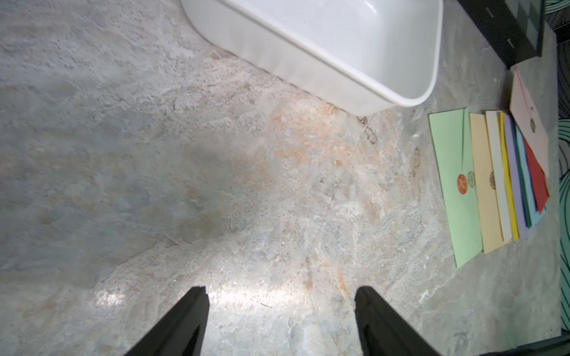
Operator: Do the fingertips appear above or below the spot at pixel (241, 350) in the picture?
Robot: above
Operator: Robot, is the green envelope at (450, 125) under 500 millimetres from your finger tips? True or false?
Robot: true
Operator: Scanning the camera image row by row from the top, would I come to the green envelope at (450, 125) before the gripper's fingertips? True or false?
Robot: true
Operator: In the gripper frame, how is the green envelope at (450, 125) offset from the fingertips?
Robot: 261 millimetres right, 22 millimetres up and 248 millimetres forward
